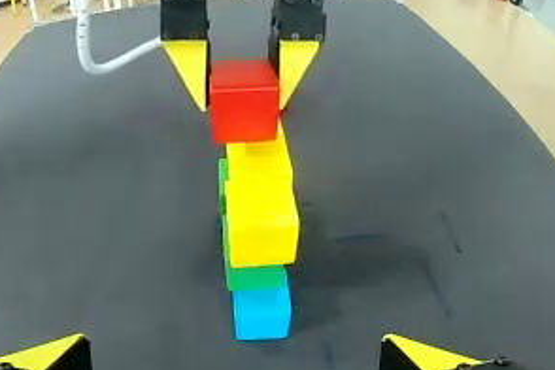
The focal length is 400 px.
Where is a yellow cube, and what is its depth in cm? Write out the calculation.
Pixel: (261, 206)
Edges: (260, 180), (265, 265)
Apparent size = √((265 − 260)² + (265 − 180)²) = 85 px
Real size ≈ 3.9 cm
Depth = focal length × real size ÷ apparent size = 400 × 3.9 ÷ 85 = 18.4 cm
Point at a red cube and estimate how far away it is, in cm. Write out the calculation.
Pixel: (244, 87)
Edges: (210, 102), (278, 102)
Apparent size = 278 − 210 = 68 px
Real size ≈ 3.1 cm
Depth = focal length × real size ÷ apparent size = 400 × 3.1 ÷ 68 = 18.2 cm
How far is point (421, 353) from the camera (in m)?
0.09
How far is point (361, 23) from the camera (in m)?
0.54
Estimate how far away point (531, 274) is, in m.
0.24
